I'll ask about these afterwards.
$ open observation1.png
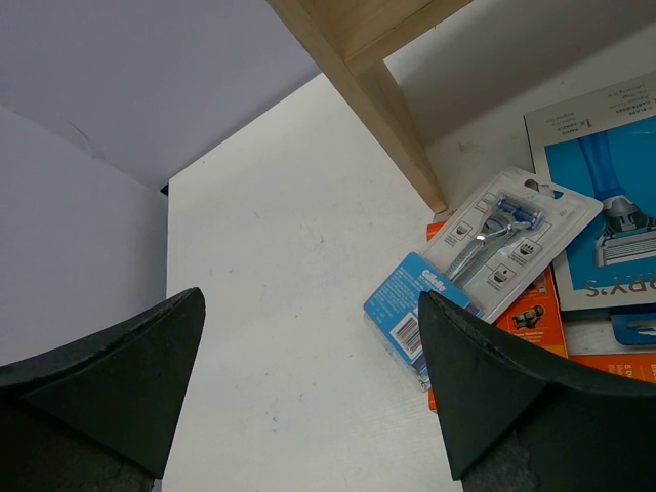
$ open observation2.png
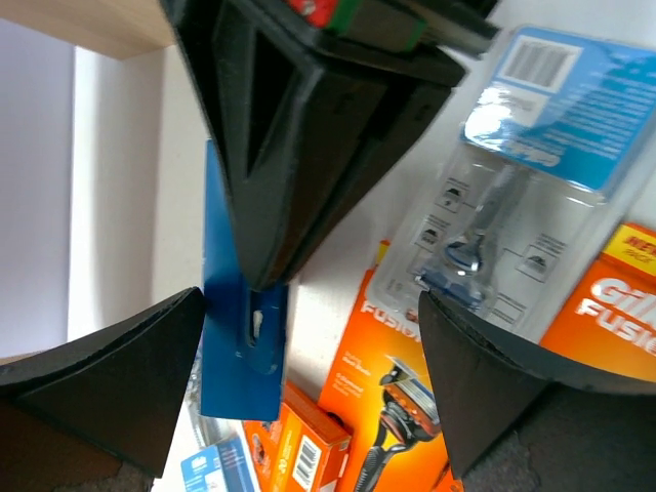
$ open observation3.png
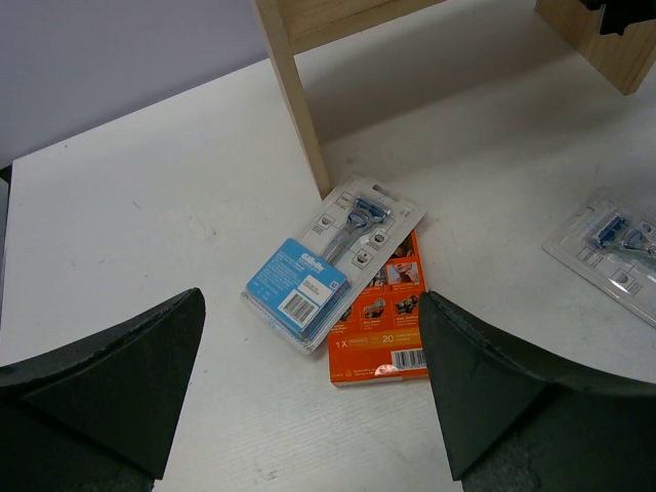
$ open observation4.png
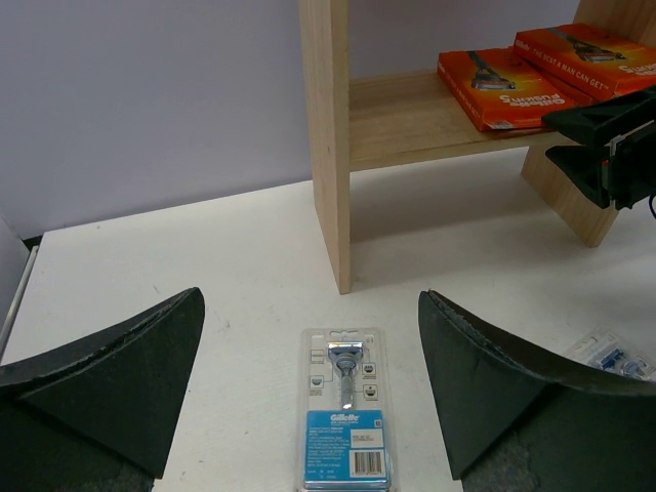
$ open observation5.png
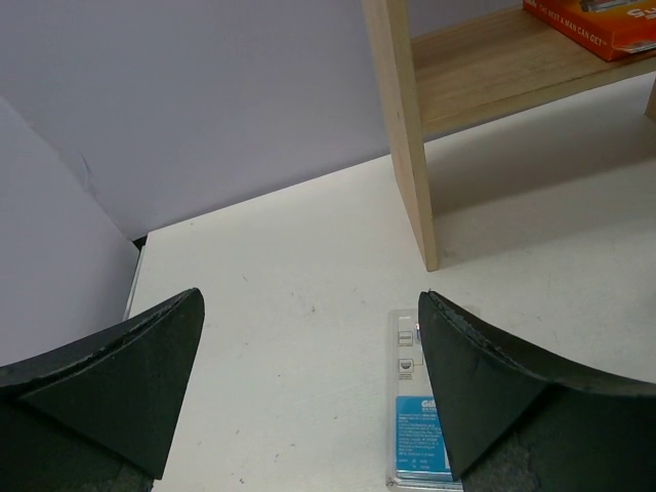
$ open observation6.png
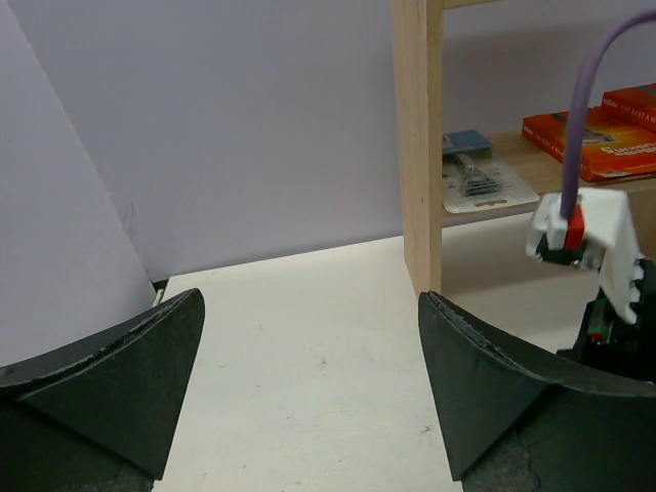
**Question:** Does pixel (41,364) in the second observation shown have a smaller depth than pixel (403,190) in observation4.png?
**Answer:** yes

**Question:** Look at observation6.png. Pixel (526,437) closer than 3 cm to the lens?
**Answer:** no

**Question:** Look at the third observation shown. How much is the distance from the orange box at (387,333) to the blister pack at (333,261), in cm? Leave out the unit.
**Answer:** 9.2

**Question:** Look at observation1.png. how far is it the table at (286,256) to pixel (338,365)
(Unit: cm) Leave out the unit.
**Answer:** 16.0

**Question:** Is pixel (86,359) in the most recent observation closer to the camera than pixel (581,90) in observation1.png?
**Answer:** yes

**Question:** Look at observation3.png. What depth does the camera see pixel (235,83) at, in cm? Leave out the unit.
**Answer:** 62.0

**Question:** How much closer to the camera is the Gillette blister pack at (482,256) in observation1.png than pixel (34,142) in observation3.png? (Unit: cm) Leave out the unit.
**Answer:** 29.2

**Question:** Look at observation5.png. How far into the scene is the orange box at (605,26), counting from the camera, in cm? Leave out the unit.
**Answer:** 35.0

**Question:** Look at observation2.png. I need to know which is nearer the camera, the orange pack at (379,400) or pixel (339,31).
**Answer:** pixel (339,31)

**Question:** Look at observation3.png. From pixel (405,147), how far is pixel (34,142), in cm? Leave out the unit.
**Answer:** 57.0

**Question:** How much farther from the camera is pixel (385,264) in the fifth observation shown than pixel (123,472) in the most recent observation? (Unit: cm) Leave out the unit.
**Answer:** 45.4

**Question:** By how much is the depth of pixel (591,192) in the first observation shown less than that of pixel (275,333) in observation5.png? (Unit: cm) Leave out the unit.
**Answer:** 20.4

